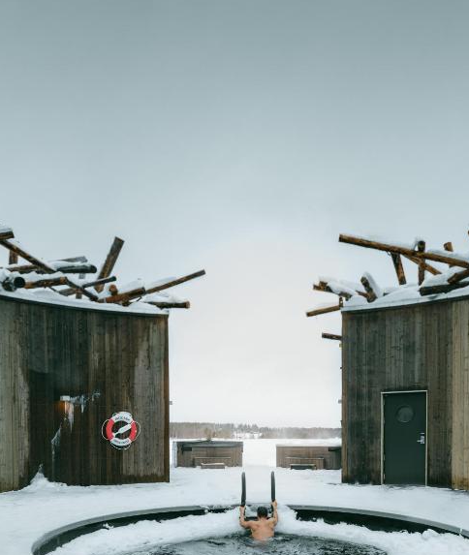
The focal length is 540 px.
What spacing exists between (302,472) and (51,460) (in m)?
6.06

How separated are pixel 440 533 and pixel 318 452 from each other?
30.1 feet

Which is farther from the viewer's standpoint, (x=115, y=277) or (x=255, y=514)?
(x=115, y=277)

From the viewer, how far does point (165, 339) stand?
11.8 m

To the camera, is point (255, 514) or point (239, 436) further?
point (239, 436)

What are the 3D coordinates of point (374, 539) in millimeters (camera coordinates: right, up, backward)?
(1815, -3391, -6984)

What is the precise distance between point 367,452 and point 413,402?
4.73 ft

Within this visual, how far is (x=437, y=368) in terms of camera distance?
10.1m

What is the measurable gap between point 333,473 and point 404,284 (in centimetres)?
515

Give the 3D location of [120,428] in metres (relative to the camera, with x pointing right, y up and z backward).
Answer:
(-2.28, -3.03, -11.10)

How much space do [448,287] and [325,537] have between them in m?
4.77

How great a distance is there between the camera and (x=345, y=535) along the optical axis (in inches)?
291

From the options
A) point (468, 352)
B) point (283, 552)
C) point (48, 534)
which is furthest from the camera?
point (468, 352)

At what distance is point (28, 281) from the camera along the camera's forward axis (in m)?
10.3

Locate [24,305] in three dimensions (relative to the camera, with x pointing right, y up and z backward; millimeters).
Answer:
(-3902, -524, -10398)

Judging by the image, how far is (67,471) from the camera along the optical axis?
10.5 meters

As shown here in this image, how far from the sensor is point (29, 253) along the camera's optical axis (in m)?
9.46

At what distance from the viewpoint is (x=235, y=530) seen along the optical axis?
7.81 m

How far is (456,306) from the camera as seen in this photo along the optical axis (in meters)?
9.93

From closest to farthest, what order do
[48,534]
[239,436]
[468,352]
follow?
[48,534] < [468,352] < [239,436]

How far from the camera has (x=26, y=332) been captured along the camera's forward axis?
408 inches

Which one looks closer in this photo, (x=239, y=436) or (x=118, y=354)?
(x=118, y=354)

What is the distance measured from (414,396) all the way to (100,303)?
6.52 metres
